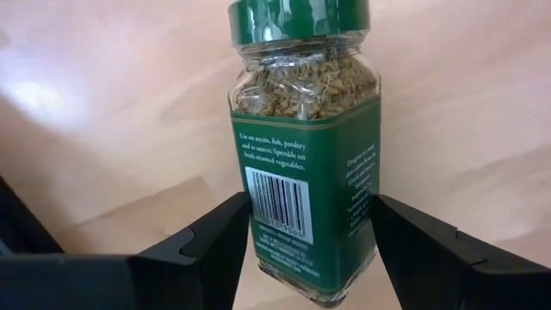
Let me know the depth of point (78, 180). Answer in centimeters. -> It's roughly 16 centimeters from the lens.
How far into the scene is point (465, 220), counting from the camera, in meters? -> The camera is 0.15 meters from point (465, 220).
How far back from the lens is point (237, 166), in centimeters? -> 15 centimeters or so.
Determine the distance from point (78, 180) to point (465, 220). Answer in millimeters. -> About 220 millimeters apart.
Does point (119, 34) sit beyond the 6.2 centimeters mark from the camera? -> Yes.
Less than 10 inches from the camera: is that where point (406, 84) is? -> Yes.
